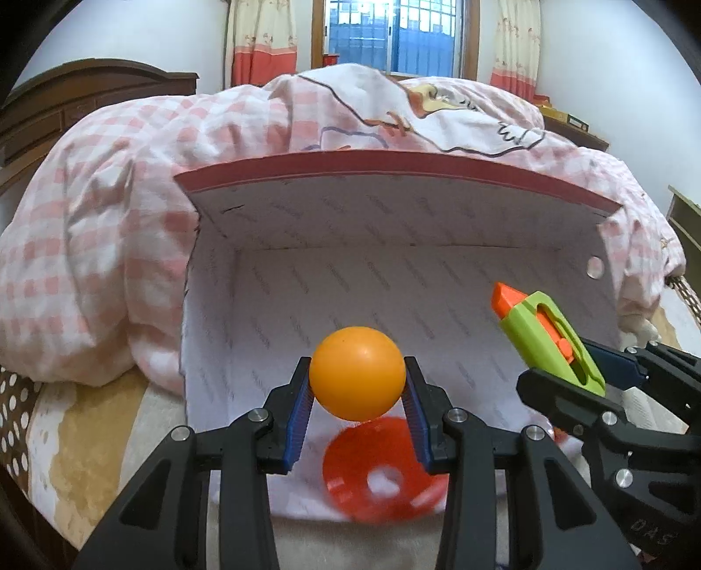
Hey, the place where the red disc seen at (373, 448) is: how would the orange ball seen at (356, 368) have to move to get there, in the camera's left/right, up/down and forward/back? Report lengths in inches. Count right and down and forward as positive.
0.4, 2.3, 1.6
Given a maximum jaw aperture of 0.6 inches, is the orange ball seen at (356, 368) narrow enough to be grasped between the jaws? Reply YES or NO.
NO
